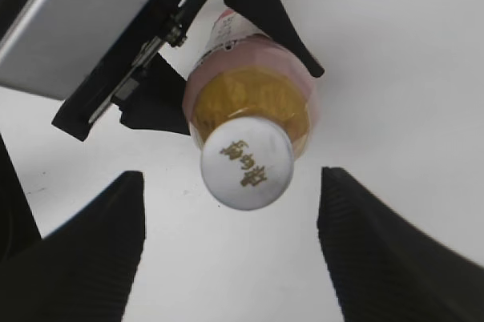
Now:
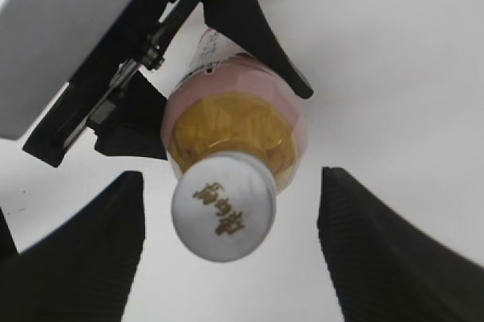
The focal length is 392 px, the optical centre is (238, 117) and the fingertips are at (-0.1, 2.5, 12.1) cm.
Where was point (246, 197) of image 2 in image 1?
[268, 153]
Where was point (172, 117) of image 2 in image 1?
[194, 90]
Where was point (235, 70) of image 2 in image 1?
[253, 46]
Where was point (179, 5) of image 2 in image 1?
out of view
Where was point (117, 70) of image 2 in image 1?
[140, 50]
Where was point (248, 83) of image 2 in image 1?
[265, 58]
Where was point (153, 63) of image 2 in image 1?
[177, 40]
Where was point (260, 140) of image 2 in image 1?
[276, 110]
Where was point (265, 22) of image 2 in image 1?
[279, 1]
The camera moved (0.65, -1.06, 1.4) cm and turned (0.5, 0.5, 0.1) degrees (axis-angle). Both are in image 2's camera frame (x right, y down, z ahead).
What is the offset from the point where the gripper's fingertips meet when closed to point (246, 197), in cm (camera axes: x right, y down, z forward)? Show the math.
Same point in image 1: (268, 153)
Lens distortion: small
Without the rotation = (268, 153) rotated by (-0.5, -0.5, -0.1) degrees = (265, 156)
Parallax in y = 156 - 197 = -41 px
Pixels from centre = 156 - 117 = 39 px
Depth = (focal length * move down - pixels from centre * move ahead) / parallax = (392 * (-1.06) - 39 * 1.4) / (-41) = (-415.52 - 54.6) / (-41) = -470.12 / (-41) = 11.5 cm
Right of the camera = (x - centre x) * depth / focal length = (246 - 238) * 11.5 / 392 = 0.2 cm
Down from the camera = (y - centre y) * depth / focal length = (197 - 117) * 11.5 / 392 = 2.3 cm
From the fingertips = (right, down, depth) - fingertips = (0.2, 2.3, 11.5) - (-0.1, 2.5, 12.1) = (0.3, -0.2, -0.6) cm
Would closing now pinch that exact spot? yes
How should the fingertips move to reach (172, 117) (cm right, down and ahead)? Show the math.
Same point in image 1: (194, 90)
Lens distortion: small
Without the rotation = (194, 90) rotated by (-0.5, -0.5, -0.1) degrees = (191, 93)
Parallax in y = 93 - 117 = -24 px
Pixels from centre = 93 - 117 = -24 px
Depth = (focal length * move down - pixels from centre * move ahead) / parallax = (392 * (-1.06) - (-24) * 1.4) / (-24) = (-415.52 - (-33.6)) / (-24) = -381.92 / (-24) = 15.9 cm
Right of the camera = (x - centre x) * depth / focal length = (172 - 238) * 15.9 / 392 = -2.7 cm
Down from the camera = (y - centre y) * depth / focal length = (117 - 117) * 15.9 / 392 = 0.0 cm
From the fingertips = (right, down, depth) - fingertips = (-2.7, 0.0, 15.9) - (-0.1, 2.5, 12.1) = (-2.6, -2.5, 3.8) cm
Would closing now pinch that exact spot? no
